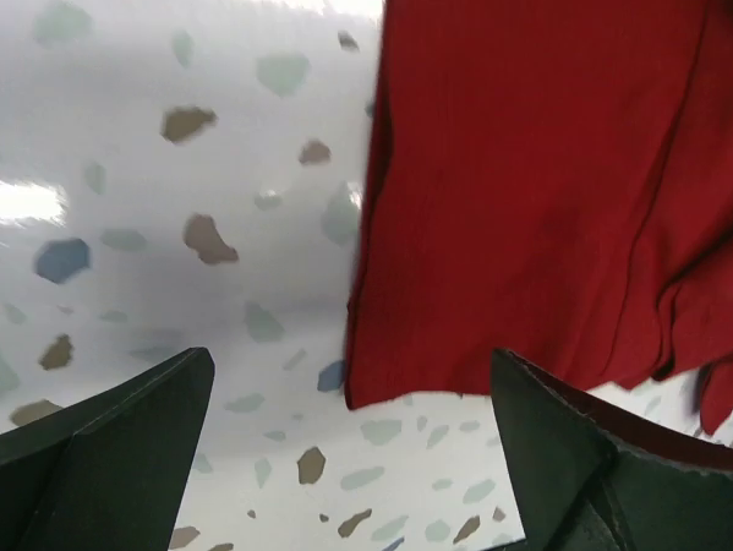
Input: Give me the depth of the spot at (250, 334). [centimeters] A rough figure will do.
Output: 17 cm
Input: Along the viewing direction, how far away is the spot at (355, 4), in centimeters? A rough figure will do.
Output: 14 cm
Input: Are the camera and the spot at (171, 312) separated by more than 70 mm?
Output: yes
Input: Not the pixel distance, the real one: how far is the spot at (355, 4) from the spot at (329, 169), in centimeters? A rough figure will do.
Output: 5 cm
